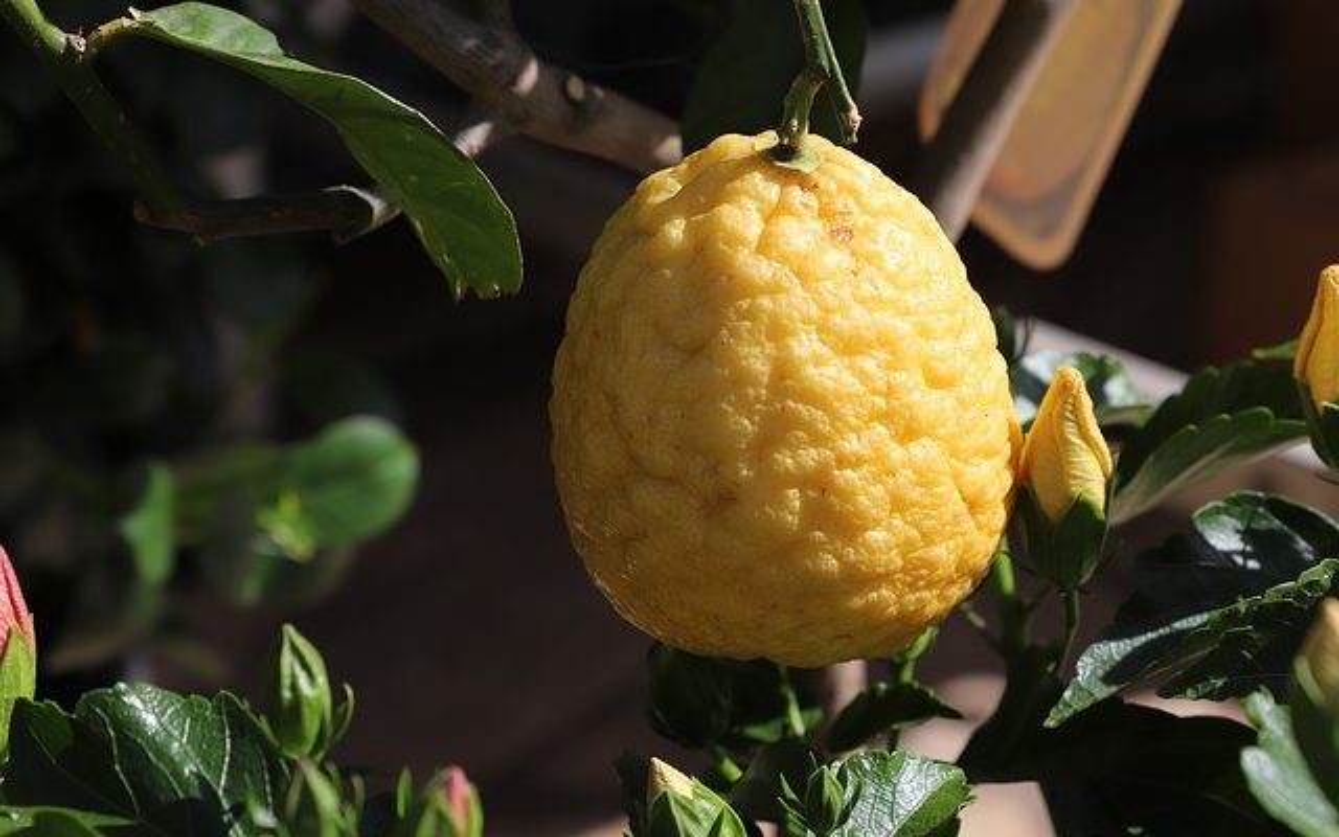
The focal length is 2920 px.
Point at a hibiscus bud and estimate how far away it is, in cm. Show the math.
Pixel: (1063, 486)
Endpoints: (1063, 589), (1065, 369)
Size in the image = sqrt((1065 - 1063)**2 + (589 - 369)**2) = 220 px
Real size ~ 4.3 cm
Depth = focal length * real size / size in the image = 2920 * 4.3 / 220 = 57.1 cm
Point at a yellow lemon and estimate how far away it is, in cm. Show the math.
Pixel: (781, 411)
Endpoints: (731, 139), (827, 662)
Size in the image = sqrt((827 - 731)**2 + (662 - 139)**2) = 532 px
Real size ~ 9.9 cm
Depth = focal length * real size / size in the image = 2920 * 9.9 / 532 = 54.3 cm
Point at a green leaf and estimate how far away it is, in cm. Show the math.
Pixel: (1206, 434)
Endpoints: (1111, 496), (1291, 381)
Size in the image = sqrt((1291 - 1111)**2 + (496 - 381)**2) = 214 px
Real size ~ 4.5 cm
Depth = focal length * real size / size in the image = 2920 * 4.5 / 214 = 61.4 cm
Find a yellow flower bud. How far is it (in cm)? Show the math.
Pixel: (1065, 448)
Endpoints: (1063, 515), (1068, 367)
Size in the image = sqrt((1068 - 1063)**2 + (515 - 367)**2) = 148 px
Real size ~ 2.9 cm
Depth = focal length * real size / size in the image = 2920 * 2.9 / 148 = 57.2 cm
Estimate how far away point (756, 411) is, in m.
0.534
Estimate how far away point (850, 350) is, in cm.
53.8
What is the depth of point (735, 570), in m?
0.543
